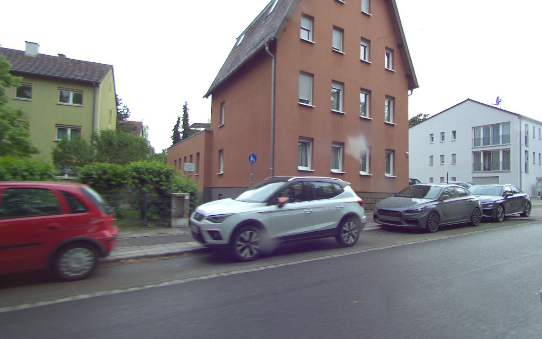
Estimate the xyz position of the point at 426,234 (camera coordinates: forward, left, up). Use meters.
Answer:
(7.78, -4.15, -1.66)

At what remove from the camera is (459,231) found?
8.26 meters

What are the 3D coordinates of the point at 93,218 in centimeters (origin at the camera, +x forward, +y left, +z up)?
(447, 272, -72)

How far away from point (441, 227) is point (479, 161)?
30.2 meters

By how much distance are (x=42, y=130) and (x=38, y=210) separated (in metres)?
21.9

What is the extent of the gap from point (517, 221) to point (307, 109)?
29.8 ft

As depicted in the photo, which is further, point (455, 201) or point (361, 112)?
point (361, 112)

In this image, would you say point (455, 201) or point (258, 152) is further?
point (258, 152)

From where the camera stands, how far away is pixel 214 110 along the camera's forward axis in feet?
65.5

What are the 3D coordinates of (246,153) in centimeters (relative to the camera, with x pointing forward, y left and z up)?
(1269, 108, 67)

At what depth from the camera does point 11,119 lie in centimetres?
1270

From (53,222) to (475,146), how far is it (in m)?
39.5

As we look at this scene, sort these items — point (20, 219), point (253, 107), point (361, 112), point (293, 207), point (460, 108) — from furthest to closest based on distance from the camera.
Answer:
point (460, 108) > point (361, 112) > point (253, 107) > point (293, 207) > point (20, 219)

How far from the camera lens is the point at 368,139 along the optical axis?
16.0 m

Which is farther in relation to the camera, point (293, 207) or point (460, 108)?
point (460, 108)

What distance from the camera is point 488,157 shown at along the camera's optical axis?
32.3 metres

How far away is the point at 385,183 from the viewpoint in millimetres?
16601

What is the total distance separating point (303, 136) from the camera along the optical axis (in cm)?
1393

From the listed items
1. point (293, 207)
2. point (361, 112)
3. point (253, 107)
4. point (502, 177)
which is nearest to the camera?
point (293, 207)

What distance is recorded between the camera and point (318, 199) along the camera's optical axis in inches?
249

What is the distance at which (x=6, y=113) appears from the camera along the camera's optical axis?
11596 mm

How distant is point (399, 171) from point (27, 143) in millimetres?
17868

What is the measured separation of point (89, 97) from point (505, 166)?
132 feet
